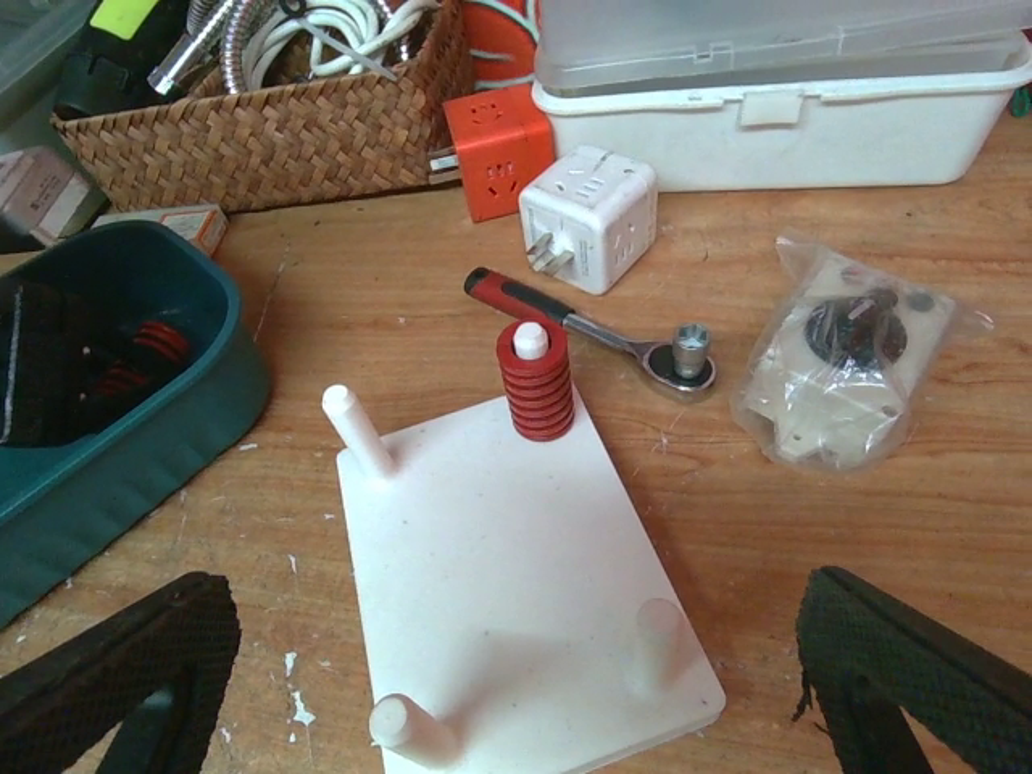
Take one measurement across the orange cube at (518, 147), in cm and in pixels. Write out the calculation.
Actual size ≈ 5.9 cm
Endpoints: (460, 162), (554, 139)
Size in the image = √((554 - 460)² + (162 - 139)²) = 97 px
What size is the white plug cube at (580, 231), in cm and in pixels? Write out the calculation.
Actual size ≈ 7.6 cm
Endpoints: (559, 280), (615, 153)
Size in the image = √((615 - 559)² + (280 - 153)²) = 139 px
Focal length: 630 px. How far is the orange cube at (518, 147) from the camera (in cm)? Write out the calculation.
Distance = focal length × actual size / size in the image = 630 × 5.9 / 97 = 38.3 cm
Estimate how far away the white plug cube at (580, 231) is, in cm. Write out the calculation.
Distance = focal length × actual size / size in the image = 630 × 7.6 / 139 = 34.4 cm
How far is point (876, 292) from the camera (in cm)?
28.2
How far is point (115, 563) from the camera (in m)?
0.298
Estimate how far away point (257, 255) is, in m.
0.432
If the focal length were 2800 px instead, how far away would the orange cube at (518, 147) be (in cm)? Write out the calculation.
Distance = focal length × actual size / size in the image = 2800 × 5.9 / 97 = 170.3 cm
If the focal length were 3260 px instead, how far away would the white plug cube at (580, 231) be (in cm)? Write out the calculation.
Distance = focal length × actual size / size in the image = 3260 × 7.6 / 139 = 178.2 cm
